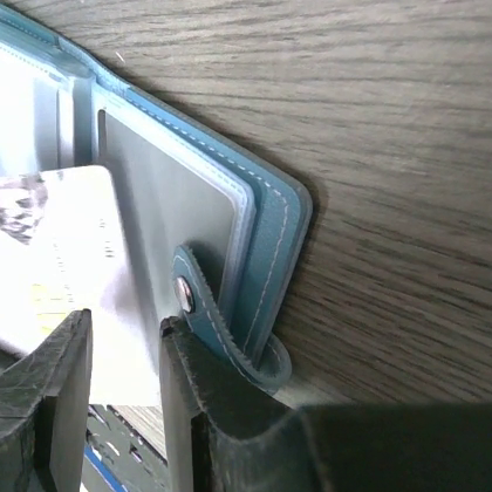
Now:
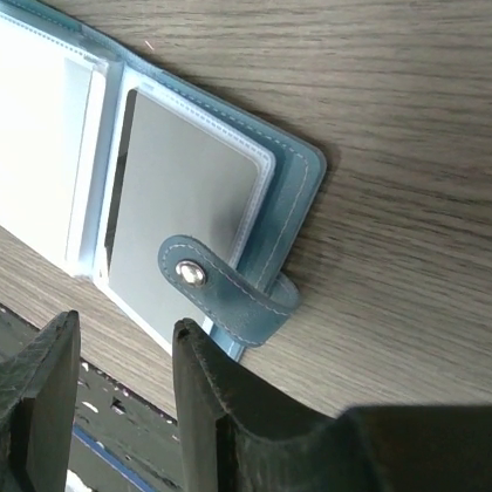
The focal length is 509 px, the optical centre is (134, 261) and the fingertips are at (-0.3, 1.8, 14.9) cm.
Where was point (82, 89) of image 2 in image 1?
[51, 111]
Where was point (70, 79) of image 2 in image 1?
[39, 100]
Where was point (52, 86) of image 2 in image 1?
[26, 108]
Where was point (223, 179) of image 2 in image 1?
[198, 217]
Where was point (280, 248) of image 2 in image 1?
[265, 307]
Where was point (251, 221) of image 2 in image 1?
[232, 270]
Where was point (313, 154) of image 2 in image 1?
[291, 189]
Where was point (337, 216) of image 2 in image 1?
[331, 272]
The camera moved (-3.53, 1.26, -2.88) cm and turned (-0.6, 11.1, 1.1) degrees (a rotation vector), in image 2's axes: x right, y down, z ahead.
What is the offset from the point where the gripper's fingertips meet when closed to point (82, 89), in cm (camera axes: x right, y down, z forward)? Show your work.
Match in image 1: (51, 111)
Lens distortion: small
With the camera's turn undone = (51, 111) rotated by (0.6, -11.1, -1.1) degrees = (-59, 100)
Disparity in x = -59 − 82 = -141 px
Pixels from centre = -59 − 134 = -193 px
Depth = (focal length × move right − pixels from centre × move ahead) / disparity = (509 × (-3.53) − (-193) × (-2.88)) / (-141) = (-1796.77 − 555.84) / (-141) = -2352.61 / (-141) = 16.7 cm
Right of the camera = (x − centre x) × depth / focal length = (82 − 134) × 16.7 / 509 = -1.7 cm
Down from the camera = (y − centre y) × depth / focal length = (89 − 261) × 16.7 / 509 = -5.6 cm
From the fingertips = (right, down, depth) − fingertips = (-1.7, -5.6, 16.7) − (-0.3, 1.8, 14.9) = (-1.4, -7.4, 1.8) cm
Between the fingers? no
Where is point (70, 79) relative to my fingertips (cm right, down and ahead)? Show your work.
Match in image 1: (39, 100)
Lens distortion: small
With the camera's turn undone = (39, 100) rotated by (0.6, -11.1, -1.1) degrees = (-72, 87)
Disparity in x = -72 − 70 = -142 px
Pixels from centre = -72 − 134 = -206 px
Depth = (focal length × move right − pixels from centre × move ahead) / disparity = (509 × (-3.53) − (-206) × (-2.88)) / (-142) = (-1796.77 − 593.28) / (-142) = -2390.05 / (-142) = 16.8 cm
Right of the camera = (x − centre x) × depth / focal length = (70 − 134) × 16.8 / 509 = -2.1 cm
Down from the camera = (y − centre y) × depth / focal length = (79 − 261) × 16.8 / 509 = -6.0 cm
From the fingertips = (right, down, depth) − fingertips = (-2.1, -6.0, 16.8) − (-0.3, 1.8, 14.9) = (-1.8, -7.8, 1.9) cm
Between the fingers? no
